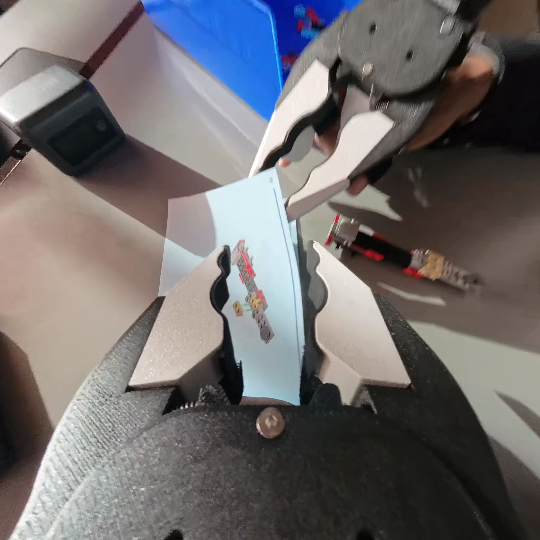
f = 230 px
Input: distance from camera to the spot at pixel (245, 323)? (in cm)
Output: 19.3 centimetres.
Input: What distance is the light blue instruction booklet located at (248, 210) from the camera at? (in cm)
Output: 22.4 centimetres.
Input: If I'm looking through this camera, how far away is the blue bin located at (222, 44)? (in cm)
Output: 23.7 centimetres.
